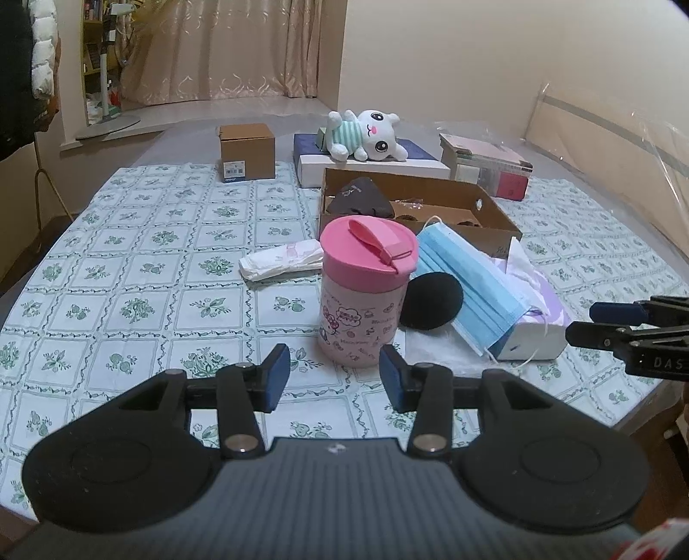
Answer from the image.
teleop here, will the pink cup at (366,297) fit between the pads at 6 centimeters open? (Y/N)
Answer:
N
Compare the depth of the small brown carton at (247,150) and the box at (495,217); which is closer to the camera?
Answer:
the box
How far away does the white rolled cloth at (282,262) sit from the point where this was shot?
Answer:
~42.6 centimeters
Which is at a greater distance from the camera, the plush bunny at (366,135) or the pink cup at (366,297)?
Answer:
the plush bunny
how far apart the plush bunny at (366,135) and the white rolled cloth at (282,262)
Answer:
~39.6 centimeters
